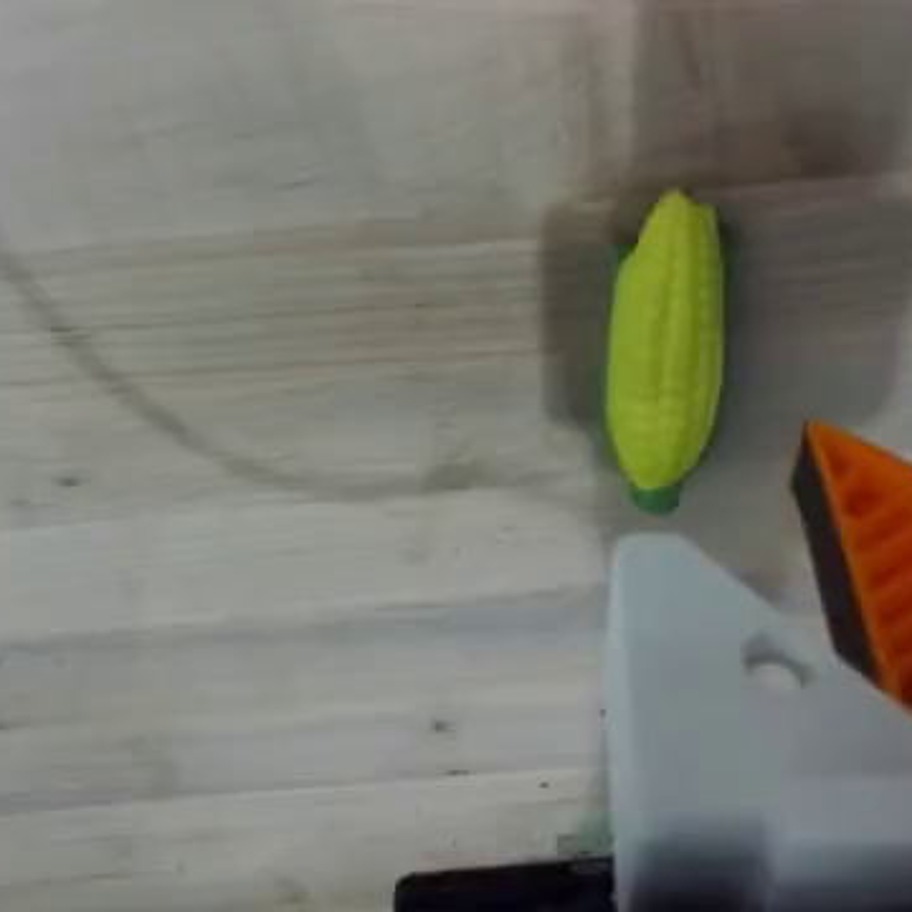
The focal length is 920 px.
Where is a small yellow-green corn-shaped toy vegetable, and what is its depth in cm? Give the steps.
Pixel: (665, 343)
Edges: (606, 352), (725, 352)
Span in pixels = 725 - 606 = 119 px
True span: about 3.3 cm
Depth = focal length * true span / span in pixels = 920 * 3.3 / 119 = 25.5 cm
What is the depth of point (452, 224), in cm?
25.9
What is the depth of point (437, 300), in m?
0.27
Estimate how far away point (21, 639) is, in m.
0.31
